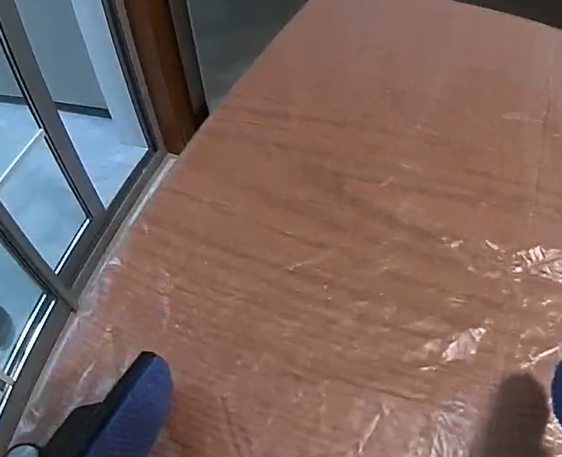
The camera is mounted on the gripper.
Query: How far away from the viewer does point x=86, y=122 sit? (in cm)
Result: 147.6 cm
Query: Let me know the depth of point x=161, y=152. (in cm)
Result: 133.6 cm
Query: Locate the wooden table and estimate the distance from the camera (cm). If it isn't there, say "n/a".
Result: x=403, y=225, 14.0 cm
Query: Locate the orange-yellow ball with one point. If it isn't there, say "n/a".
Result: n/a
